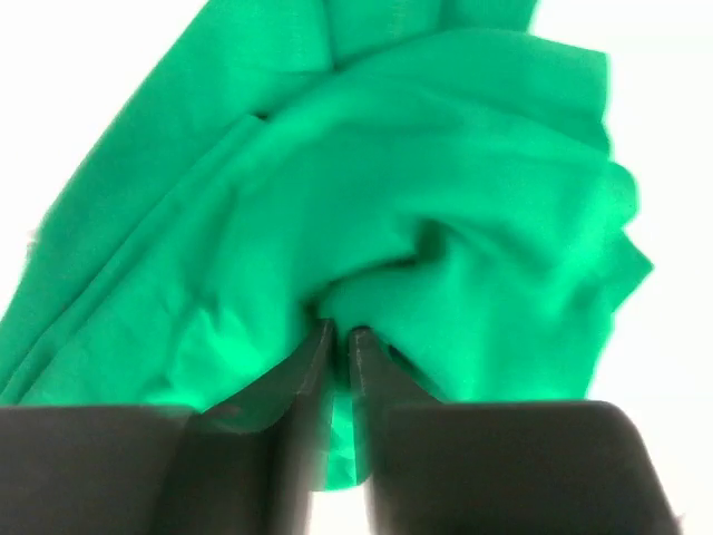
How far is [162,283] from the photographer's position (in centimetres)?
17.2

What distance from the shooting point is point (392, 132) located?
16.2 centimetres

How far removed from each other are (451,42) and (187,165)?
0.361 feet

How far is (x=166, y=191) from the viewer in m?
0.17

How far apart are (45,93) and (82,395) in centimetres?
13.9

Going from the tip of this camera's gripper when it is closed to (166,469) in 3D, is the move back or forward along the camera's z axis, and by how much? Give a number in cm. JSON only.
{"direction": "back", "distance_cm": 10.1}

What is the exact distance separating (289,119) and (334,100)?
1.8cm

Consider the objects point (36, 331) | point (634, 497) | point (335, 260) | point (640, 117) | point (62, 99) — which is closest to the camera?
point (634, 497)

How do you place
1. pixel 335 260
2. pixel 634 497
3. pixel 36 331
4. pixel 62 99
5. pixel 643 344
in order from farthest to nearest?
1. pixel 643 344
2. pixel 62 99
3. pixel 36 331
4. pixel 335 260
5. pixel 634 497

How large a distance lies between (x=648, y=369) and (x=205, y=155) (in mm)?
347

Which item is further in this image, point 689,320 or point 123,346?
point 689,320

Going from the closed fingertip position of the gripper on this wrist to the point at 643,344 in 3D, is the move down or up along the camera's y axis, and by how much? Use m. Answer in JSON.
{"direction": "down", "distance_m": 0.037}

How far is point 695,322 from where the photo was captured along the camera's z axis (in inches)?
13.12

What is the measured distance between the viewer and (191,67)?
164 millimetres

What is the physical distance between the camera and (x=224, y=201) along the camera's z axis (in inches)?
6.62

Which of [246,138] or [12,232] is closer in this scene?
[246,138]

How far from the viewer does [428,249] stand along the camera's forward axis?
0.16 metres

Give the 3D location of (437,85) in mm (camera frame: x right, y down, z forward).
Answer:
(29, -68, 161)

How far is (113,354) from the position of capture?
0.17m

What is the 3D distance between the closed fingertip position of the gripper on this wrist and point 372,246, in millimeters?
30

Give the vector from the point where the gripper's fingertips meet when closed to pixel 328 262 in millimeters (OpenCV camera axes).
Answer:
(-6, -22, 6)

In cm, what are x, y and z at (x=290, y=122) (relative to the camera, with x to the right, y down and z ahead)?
(-2.5, -5.5, 16.2)

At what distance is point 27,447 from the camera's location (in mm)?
32

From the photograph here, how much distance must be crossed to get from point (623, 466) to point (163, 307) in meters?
0.17

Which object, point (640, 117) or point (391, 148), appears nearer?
point (391, 148)

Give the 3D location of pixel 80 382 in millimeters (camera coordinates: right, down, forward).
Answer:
(-110, 44, 172)

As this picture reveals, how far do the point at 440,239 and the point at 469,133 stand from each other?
40mm
